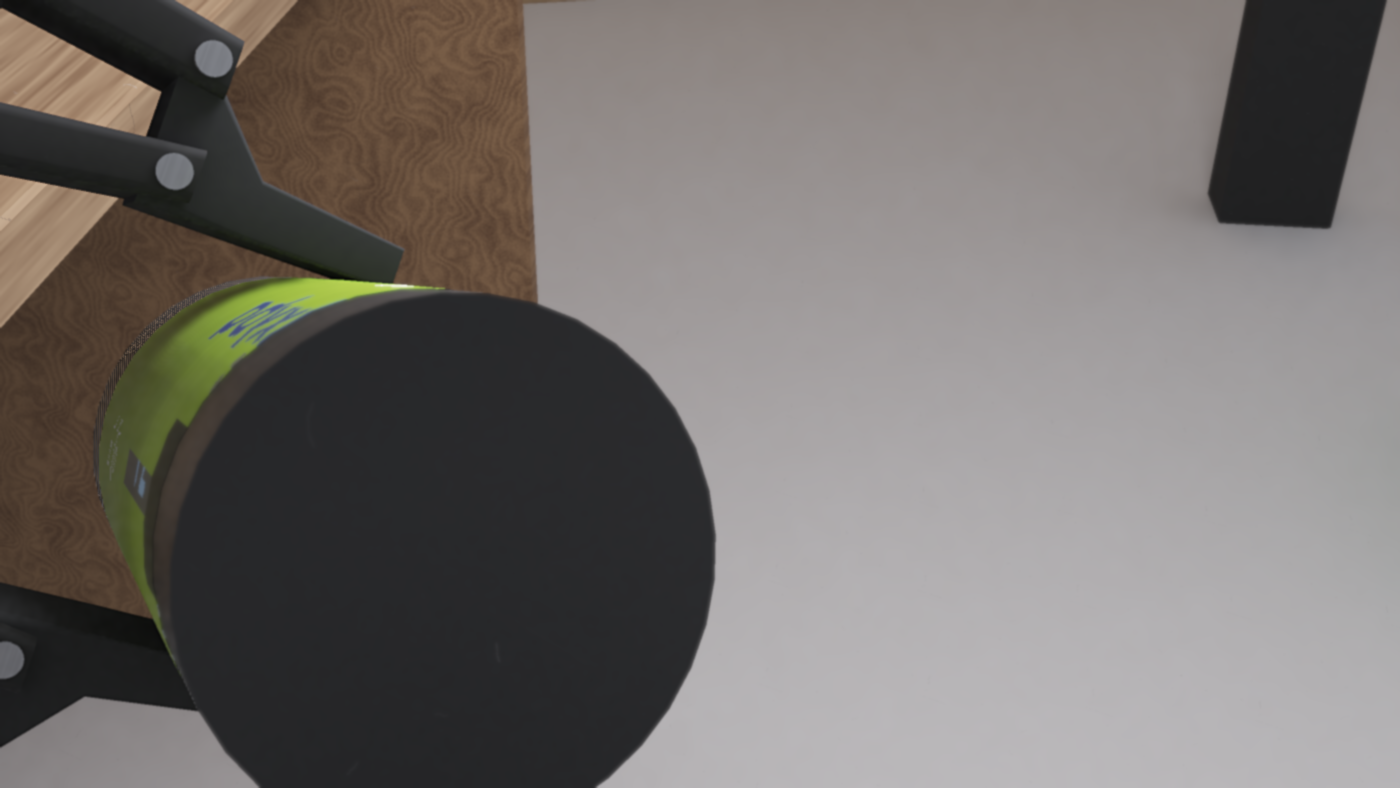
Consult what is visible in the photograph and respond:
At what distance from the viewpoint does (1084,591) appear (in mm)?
1722

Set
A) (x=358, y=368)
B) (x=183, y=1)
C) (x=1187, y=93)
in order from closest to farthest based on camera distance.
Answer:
(x=358, y=368)
(x=183, y=1)
(x=1187, y=93)

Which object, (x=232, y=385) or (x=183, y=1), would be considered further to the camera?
(x=183, y=1)

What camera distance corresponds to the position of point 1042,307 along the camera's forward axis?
7.325 feet

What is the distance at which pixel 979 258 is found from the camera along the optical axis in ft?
7.714

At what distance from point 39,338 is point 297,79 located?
351 millimetres

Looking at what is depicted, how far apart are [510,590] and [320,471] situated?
22 mm

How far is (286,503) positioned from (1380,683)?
1647 mm

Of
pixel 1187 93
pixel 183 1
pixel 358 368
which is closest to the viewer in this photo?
pixel 358 368

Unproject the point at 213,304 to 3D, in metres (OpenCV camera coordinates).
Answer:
(-0.065, -0.012, 0.217)

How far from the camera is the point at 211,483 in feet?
0.478

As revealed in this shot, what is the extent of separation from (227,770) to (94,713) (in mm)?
162

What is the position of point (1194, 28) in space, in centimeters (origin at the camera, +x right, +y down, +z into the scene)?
(96.3, -71.2, 316.1)

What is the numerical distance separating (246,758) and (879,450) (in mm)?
1809

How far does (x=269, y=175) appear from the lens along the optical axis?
126.1cm

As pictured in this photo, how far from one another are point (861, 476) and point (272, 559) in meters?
1.762

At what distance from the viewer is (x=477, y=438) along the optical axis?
15.5 cm

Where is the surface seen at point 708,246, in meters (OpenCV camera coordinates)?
(0.012, -0.216, 2.374)

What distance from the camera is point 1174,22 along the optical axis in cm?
318.8

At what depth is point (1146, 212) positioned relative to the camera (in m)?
2.483

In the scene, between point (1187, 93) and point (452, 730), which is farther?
point (1187, 93)

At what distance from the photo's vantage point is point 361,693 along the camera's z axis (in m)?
0.153
